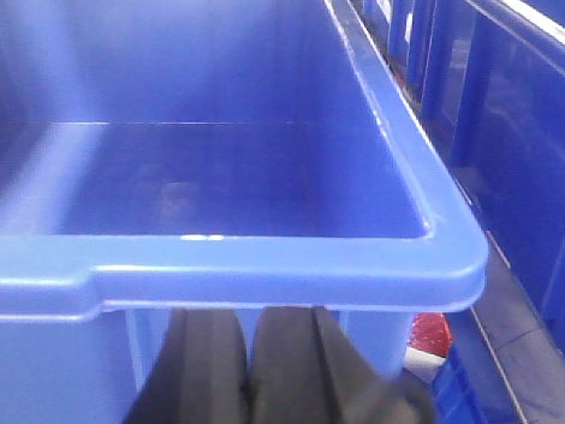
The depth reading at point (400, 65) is 27 inches.
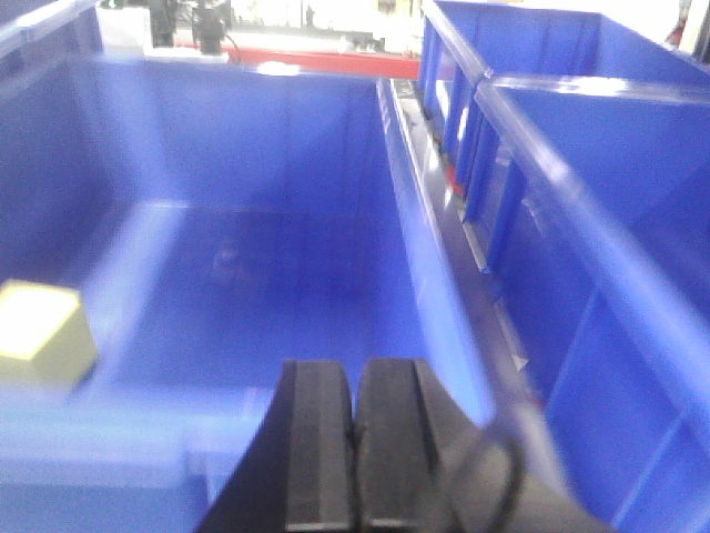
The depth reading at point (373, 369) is 4 inches.
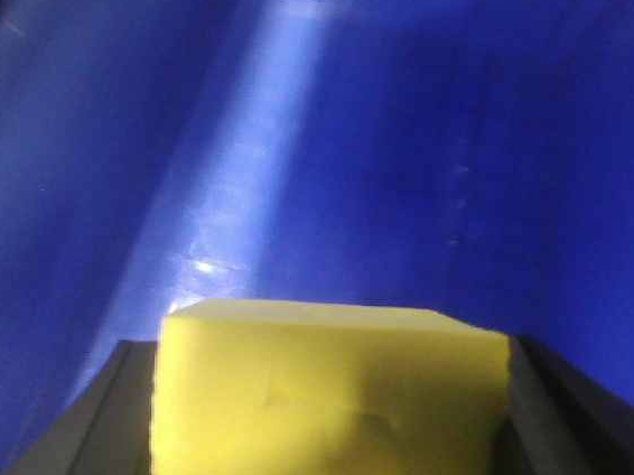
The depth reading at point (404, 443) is 3 inches.
